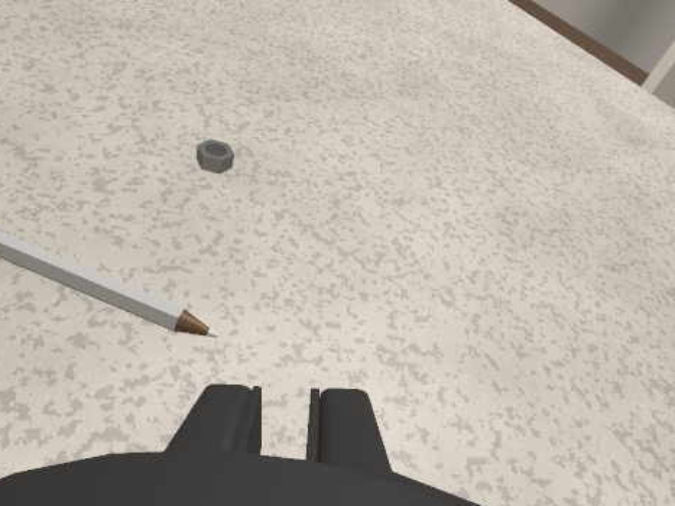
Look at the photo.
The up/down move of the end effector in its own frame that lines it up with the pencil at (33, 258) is 0.015 meters up.
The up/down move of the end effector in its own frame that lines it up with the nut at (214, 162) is 0.036 meters up.
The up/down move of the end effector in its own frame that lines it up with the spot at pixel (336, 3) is 0.141 meters up.
